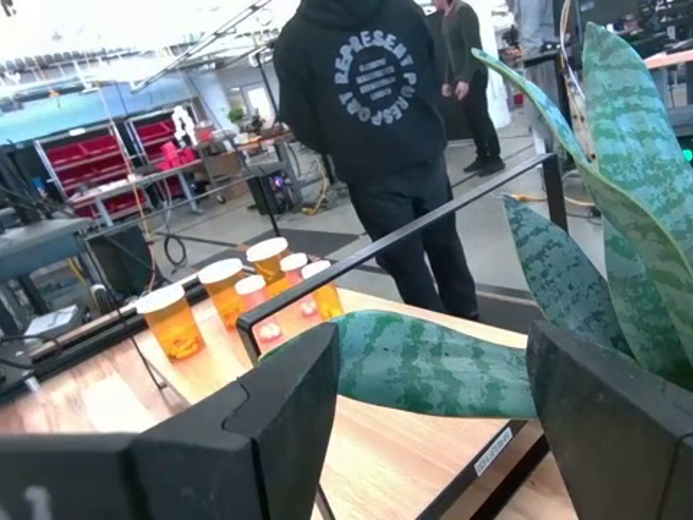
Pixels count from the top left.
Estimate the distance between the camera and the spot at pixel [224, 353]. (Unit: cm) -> 44.8 cm
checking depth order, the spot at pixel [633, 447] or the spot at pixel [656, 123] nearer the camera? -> the spot at pixel [633, 447]
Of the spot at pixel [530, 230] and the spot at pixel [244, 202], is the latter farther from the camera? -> yep
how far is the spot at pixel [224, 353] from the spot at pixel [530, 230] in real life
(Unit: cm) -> 35.0 cm
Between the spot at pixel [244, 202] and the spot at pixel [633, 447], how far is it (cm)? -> 517.7 cm
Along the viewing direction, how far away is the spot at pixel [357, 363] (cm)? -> 12.1 cm
